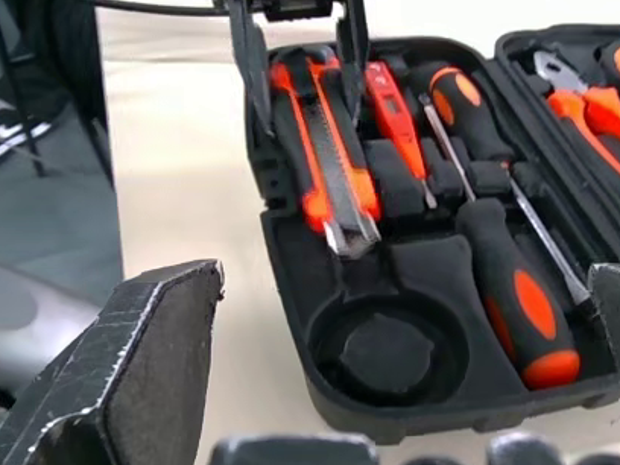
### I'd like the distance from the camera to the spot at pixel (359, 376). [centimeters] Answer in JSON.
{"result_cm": 21.0}

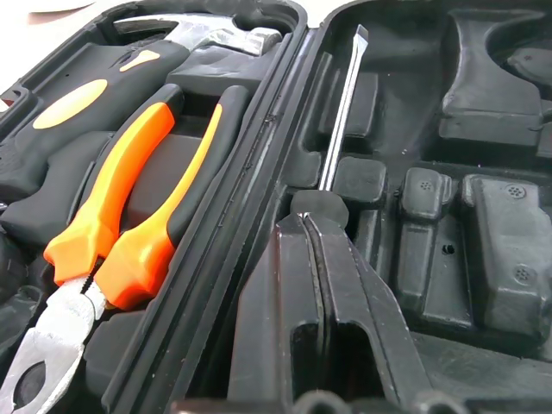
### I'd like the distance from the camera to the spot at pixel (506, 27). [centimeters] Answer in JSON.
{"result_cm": 14.4}

